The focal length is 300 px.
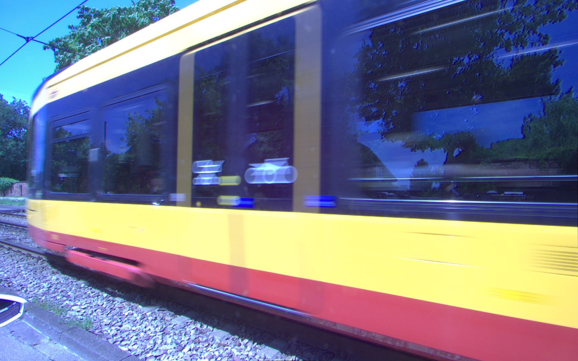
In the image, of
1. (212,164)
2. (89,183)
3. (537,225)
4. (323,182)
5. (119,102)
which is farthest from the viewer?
(89,183)

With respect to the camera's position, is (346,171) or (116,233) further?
(116,233)

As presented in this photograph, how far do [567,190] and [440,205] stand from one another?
9.02 feet

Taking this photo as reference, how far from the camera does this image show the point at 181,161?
3453mm

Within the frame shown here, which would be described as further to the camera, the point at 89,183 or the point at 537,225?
the point at 89,183

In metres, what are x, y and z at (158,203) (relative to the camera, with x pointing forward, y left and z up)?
(3.28, 1.45, -0.19)

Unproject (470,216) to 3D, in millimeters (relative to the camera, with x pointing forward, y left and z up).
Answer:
(1691, -1039, -165)

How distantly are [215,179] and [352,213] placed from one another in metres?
1.40

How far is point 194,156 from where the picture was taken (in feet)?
9.90

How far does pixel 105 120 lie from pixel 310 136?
5576 mm

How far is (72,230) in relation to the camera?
4.53 meters

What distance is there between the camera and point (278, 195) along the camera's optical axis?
2.43 m

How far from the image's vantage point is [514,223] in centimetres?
161

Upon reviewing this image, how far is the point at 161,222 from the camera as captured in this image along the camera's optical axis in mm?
3306

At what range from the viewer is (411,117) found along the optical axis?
1.81m

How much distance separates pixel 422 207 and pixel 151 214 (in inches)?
113

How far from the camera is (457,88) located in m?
2.55

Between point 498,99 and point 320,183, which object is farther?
point 498,99

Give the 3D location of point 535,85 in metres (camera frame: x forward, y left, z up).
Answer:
(3.44, -2.86, 1.13)

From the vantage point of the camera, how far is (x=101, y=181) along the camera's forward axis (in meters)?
5.36

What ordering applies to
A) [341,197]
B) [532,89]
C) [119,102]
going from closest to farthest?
1. [341,197]
2. [532,89]
3. [119,102]

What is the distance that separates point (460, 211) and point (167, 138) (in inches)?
117

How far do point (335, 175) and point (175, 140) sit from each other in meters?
2.11
